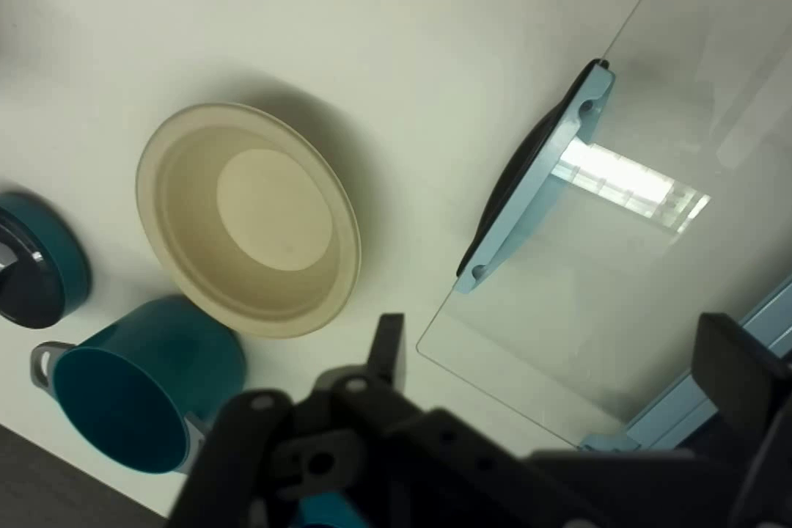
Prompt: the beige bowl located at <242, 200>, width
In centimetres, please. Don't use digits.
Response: Sixteen centimetres.

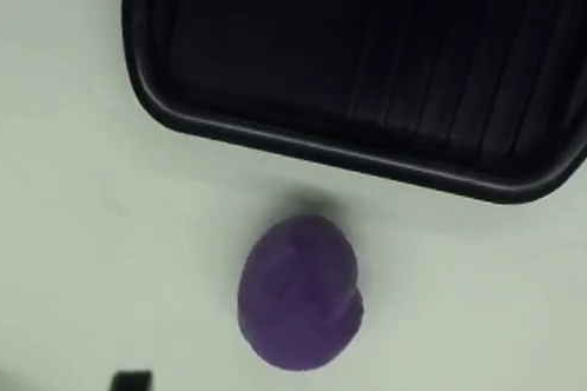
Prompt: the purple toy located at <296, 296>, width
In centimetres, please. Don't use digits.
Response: Seven centimetres.

